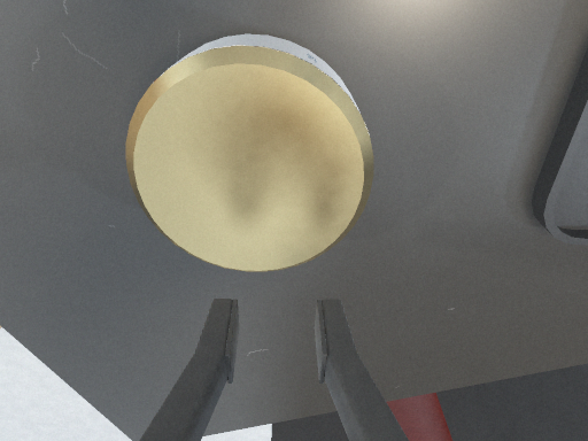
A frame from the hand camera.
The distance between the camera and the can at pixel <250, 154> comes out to 119 millimetres.
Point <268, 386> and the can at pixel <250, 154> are 185 millimetres apart.
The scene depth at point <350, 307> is 208 millimetres.
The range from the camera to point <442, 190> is 167 millimetres.
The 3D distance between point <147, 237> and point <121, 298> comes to 47 millimetres.
